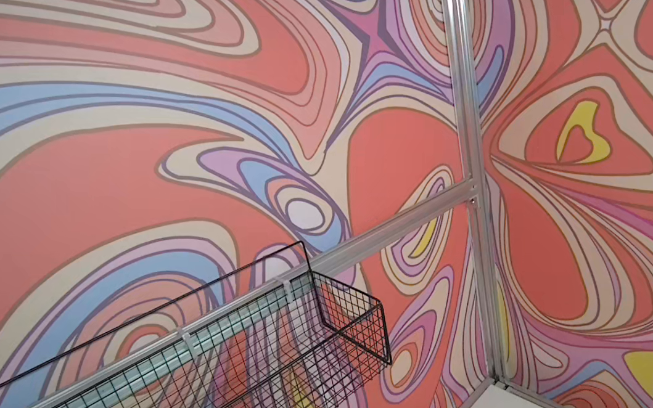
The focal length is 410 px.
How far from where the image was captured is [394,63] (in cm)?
70.8

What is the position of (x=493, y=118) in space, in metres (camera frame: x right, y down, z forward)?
(0.319, -0.151, 0.750)

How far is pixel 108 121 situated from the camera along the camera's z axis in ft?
1.685

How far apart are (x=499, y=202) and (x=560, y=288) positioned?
7.86 inches

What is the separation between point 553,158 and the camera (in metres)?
0.669

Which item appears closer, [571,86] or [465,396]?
[571,86]

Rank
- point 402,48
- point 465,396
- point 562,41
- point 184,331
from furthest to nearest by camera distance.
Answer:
point 465,396, point 402,48, point 562,41, point 184,331

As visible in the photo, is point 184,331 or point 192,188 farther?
point 192,188

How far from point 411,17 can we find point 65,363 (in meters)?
0.661

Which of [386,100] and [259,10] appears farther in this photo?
[386,100]

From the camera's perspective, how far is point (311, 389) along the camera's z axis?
2.179 feet

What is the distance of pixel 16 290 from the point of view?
0.478 m

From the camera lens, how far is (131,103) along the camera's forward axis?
1.719 feet

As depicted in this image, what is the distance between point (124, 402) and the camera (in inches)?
20.86

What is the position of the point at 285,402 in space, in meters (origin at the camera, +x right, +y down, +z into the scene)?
(-0.058, 0.288, 0.643)

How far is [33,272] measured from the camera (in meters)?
0.485

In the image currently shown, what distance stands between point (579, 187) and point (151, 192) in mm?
639

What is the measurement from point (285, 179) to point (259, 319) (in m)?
0.189

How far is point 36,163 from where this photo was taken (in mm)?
484

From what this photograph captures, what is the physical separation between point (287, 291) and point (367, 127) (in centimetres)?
28.0

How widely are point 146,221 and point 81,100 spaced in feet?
0.433

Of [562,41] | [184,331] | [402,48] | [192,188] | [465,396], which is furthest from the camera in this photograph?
[465,396]

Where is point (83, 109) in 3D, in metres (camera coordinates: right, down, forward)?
(-0.244, -0.089, 0.502)
